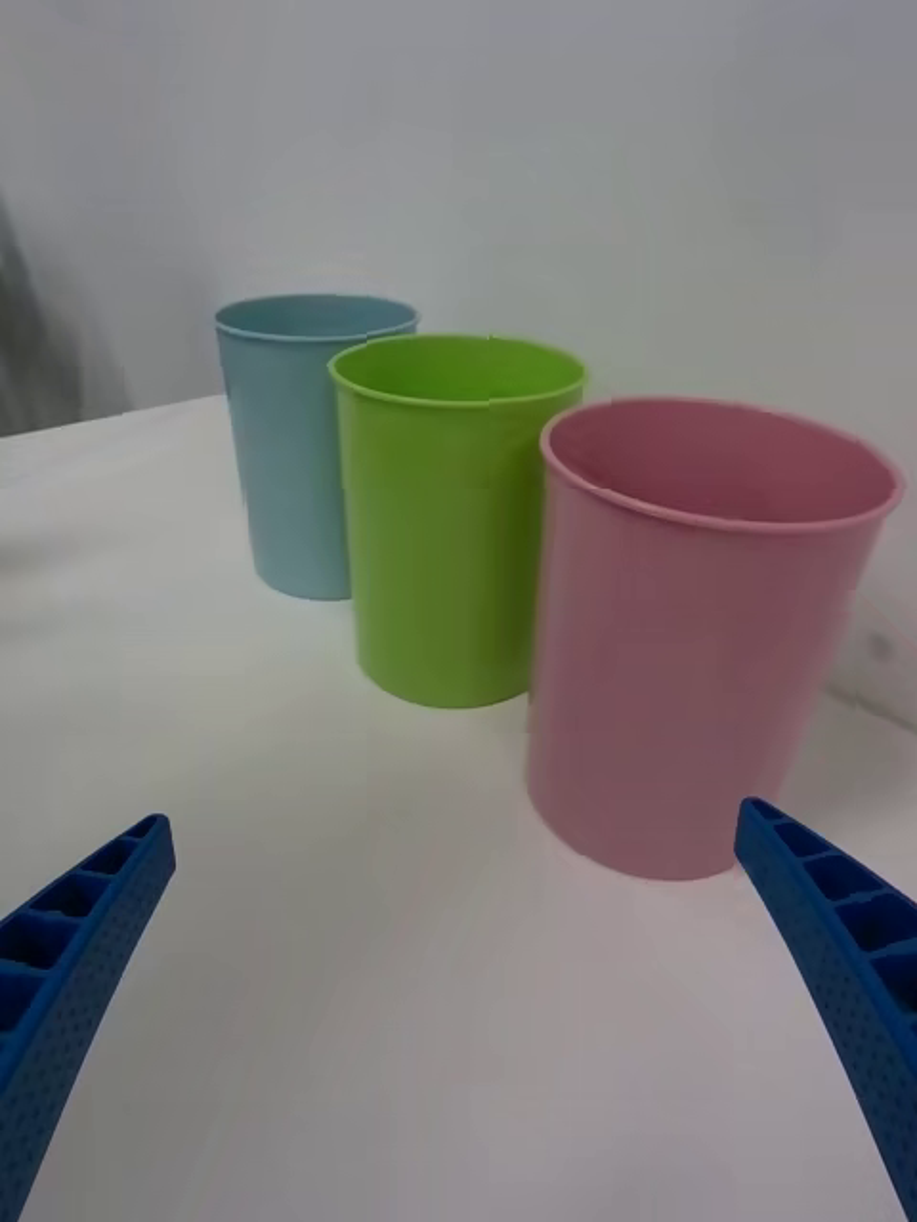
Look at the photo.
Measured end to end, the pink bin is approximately 26.3 cm.
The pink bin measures 14.1 cm across.
